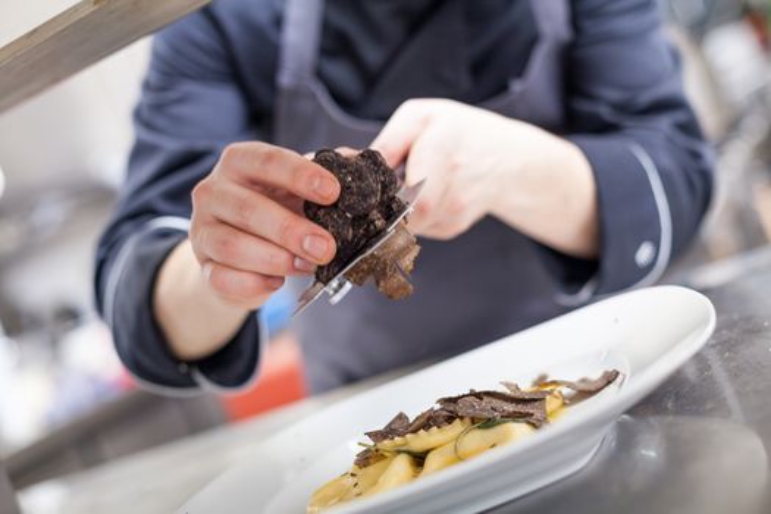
From the image, the width of the jacket cuff located at (147, 329) is estimated at 140 millimeters.
